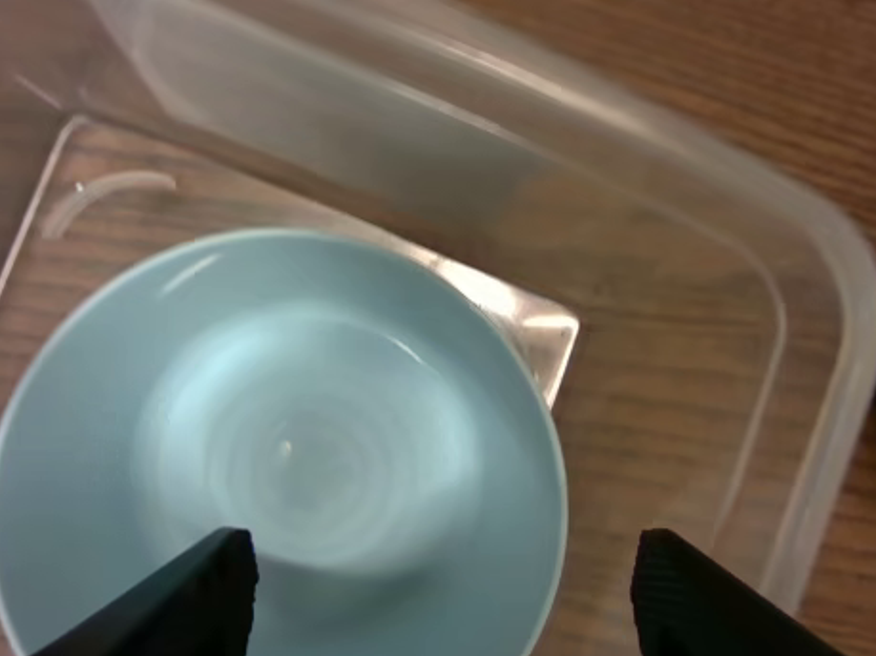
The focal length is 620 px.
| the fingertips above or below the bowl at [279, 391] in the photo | below |
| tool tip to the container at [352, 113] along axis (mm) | 118 |
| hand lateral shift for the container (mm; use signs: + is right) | -24 |
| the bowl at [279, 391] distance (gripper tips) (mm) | 80 |
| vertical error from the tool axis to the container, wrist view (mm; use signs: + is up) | 56 |
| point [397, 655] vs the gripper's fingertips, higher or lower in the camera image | lower |
